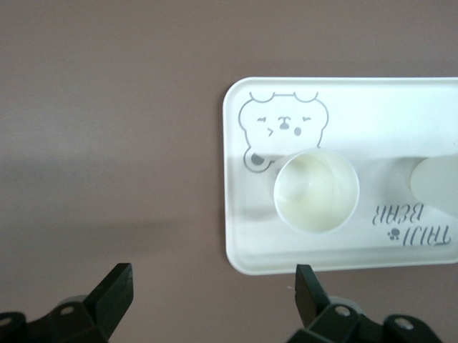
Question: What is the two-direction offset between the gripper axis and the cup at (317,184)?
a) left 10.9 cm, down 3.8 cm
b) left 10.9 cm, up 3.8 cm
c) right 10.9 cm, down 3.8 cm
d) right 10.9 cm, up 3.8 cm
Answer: d)

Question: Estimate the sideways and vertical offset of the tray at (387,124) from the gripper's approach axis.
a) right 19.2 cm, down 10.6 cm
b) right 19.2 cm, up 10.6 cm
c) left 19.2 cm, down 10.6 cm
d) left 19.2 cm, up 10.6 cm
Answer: b)

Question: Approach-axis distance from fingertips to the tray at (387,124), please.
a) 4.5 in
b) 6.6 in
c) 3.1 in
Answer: b)

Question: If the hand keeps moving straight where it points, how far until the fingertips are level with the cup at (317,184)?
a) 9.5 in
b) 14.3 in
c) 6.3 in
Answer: c)

